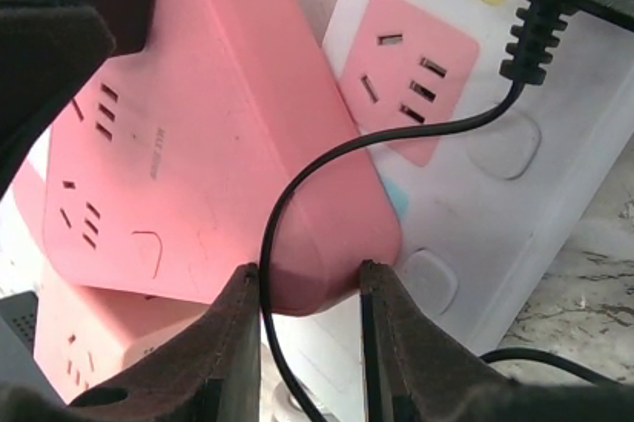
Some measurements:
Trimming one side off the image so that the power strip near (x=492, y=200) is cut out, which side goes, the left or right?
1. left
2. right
2
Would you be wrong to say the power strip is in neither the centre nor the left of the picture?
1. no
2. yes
1
